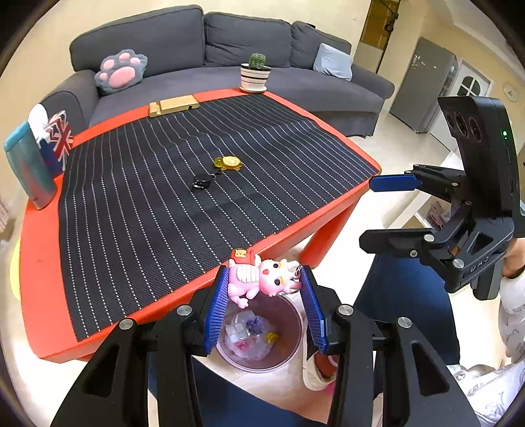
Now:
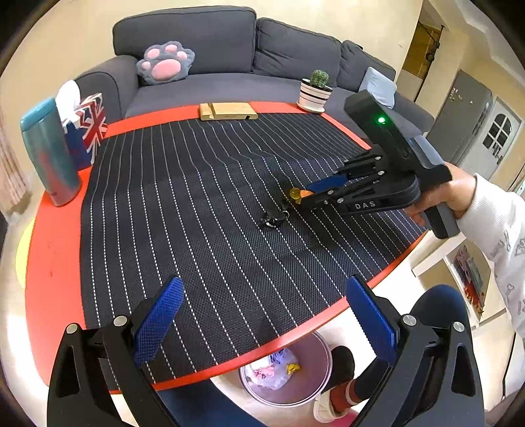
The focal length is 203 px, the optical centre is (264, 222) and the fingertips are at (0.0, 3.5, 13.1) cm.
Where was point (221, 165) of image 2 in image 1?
[163, 150]
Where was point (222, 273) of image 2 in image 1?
[162, 231]
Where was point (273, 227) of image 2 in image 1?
[201, 187]
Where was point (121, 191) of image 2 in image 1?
[87, 185]
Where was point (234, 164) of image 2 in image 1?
[173, 147]
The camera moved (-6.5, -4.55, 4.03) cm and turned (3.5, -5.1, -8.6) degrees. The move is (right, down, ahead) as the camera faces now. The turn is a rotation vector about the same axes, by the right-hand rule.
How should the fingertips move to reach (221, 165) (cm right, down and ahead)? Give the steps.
Match in image 1: (163, 150)
Lens distortion: too large to triangulate
Depth by eye ≈ 27.6 cm
Right of the camera ≈ -6.1 cm
Down from the camera ≈ -8.1 cm
Offset = (right, down, depth) - fingertips = (-6.1, -8.1, 27.6) - (0.0, 3.5, 13.1) = (-6.1, -11.6, 14.5) cm
Would the fingertips close on that exact spot? no
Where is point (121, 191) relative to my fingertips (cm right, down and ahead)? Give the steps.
Match in image 1: (87, 185)
Lens distortion: too large to triangulate
Depth by eye ≈ 22.1 cm
Right of the camera ≈ -19.4 cm
Down from the camera ≈ -4.2 cm
Offset = (right, down, depth) - fingertips = (-19.4, -4.2, 22.1) - (0.0, 3.5, 13.1) = (-19.4, -7.7, 9.0) cm
Would the fingertips close on that exact spot? no
